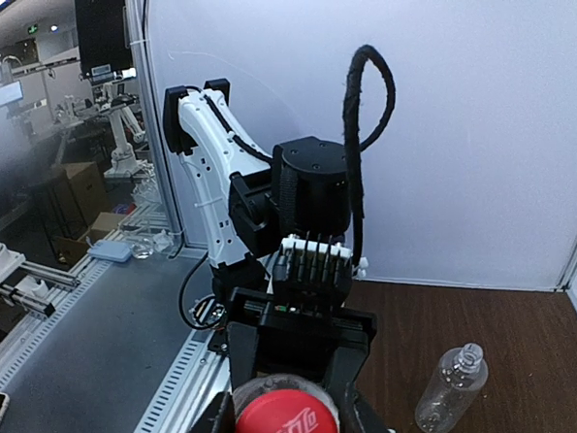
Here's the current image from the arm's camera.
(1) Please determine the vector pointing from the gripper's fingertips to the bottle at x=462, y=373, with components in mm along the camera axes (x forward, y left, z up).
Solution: (231, -210, -113)
